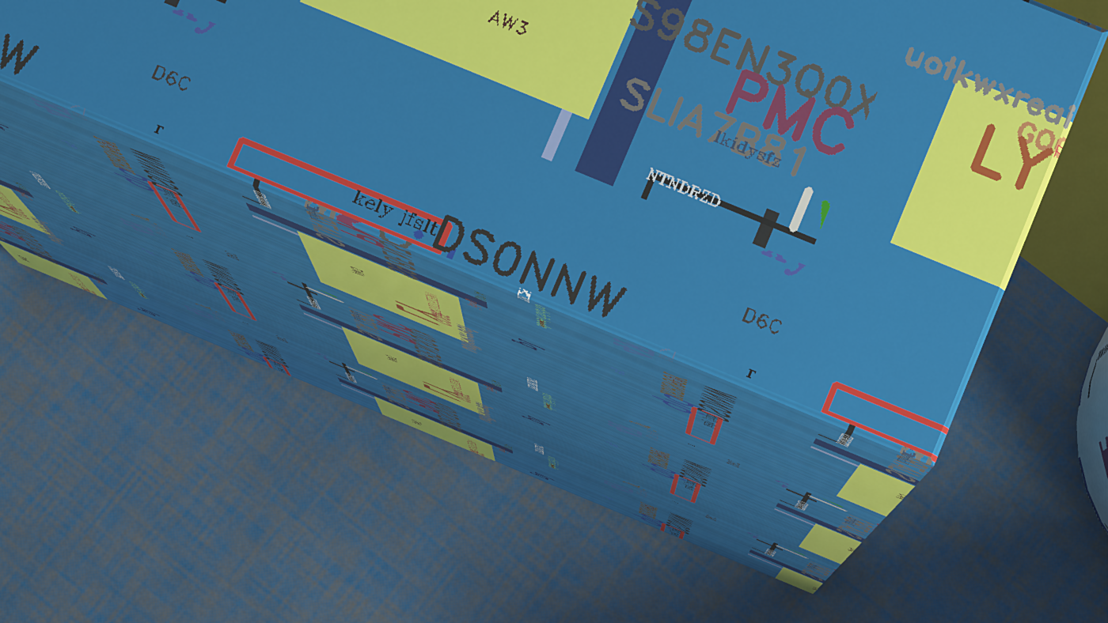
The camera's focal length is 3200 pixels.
From the lens, the point at 203,289 is about 539 mm away.
The scene depth at the point at 343,328 is 511 mm.
In this image, the depth of the point at 794,557 is roughly 563 mm.
The picture puts the point at 782,382 at a depth of 402 mm.
Looking at the point at 677,498 and the point at 686,444, the one further back is the point at 677,498.
Along the camera's viewing axis, the point at 472,239 is 405 mm out.
